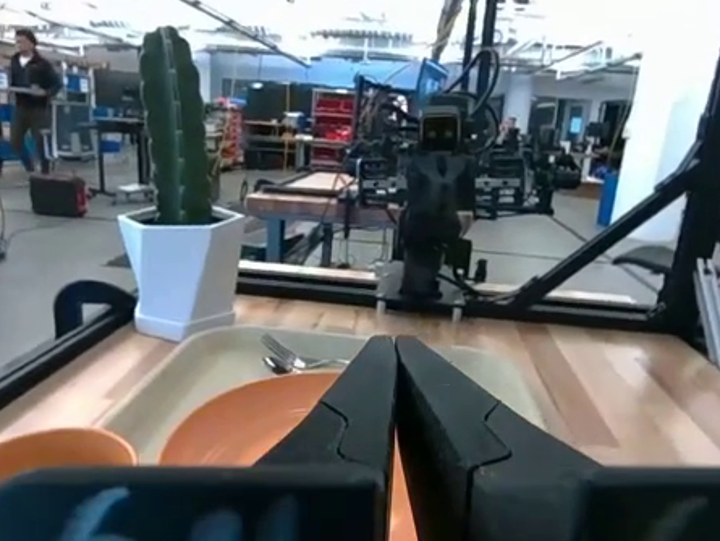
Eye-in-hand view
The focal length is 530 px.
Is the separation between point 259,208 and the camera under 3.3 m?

Yes.

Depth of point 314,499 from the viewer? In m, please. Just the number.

0.03

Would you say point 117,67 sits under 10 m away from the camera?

Yes.

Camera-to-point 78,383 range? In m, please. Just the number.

0.50

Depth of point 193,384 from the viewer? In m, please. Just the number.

0.51

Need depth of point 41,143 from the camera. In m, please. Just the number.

4.94

